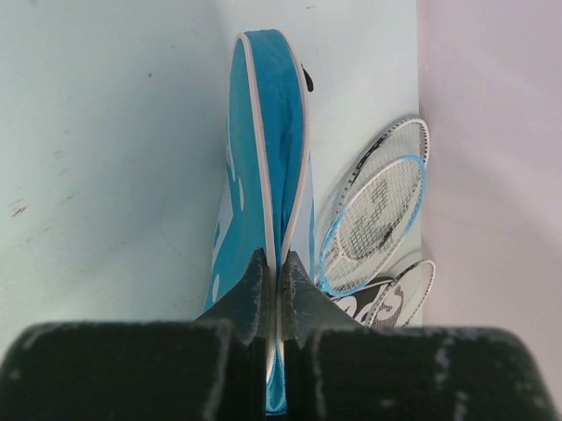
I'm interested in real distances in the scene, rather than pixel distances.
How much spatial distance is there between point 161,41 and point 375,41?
25.9 cm

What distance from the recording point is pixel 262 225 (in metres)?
0.13

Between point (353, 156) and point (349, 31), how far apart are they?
151 millimetres

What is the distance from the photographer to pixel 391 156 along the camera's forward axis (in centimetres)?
52.6

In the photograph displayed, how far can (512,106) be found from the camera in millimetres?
446

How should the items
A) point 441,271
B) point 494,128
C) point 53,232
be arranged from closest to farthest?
point 53,232 → point 494,128 → point 441,271

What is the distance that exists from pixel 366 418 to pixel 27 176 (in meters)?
0.27

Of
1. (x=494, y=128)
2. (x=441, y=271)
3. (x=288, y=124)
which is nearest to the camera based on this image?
(x=288, y=124)

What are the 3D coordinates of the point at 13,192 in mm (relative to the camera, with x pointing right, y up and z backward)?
(-172, 12, -232)

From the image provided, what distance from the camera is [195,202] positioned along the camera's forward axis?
33.2 centimetres

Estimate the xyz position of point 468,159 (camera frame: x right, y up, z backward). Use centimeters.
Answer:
(28.4, 7.7, -54.6)

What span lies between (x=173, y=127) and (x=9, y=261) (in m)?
0.15

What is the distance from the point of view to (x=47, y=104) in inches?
8.93

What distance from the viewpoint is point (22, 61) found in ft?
0.69

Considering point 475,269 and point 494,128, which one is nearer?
point 494,128

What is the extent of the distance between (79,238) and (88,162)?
0.06 metres

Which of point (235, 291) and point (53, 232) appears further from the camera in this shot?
point (53, 232)

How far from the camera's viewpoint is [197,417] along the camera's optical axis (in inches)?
1.17

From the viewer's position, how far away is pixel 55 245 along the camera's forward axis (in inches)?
10.33

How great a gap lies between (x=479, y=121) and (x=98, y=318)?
51.2cm

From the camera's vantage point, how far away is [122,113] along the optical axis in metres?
0.26

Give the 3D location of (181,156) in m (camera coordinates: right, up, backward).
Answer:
(-0.083, 0.045, -0.304)
